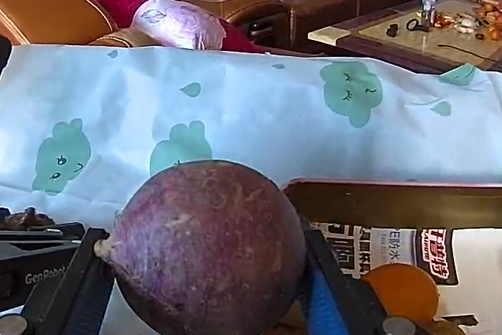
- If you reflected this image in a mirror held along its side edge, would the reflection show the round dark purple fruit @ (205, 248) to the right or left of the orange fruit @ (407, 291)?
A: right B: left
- A
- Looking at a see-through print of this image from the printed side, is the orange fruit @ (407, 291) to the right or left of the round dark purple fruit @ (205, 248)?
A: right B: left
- A
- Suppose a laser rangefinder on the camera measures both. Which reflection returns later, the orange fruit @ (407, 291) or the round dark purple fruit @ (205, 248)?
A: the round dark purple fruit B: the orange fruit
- B
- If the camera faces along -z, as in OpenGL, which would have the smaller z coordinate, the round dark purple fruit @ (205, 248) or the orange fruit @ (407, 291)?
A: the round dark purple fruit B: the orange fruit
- B
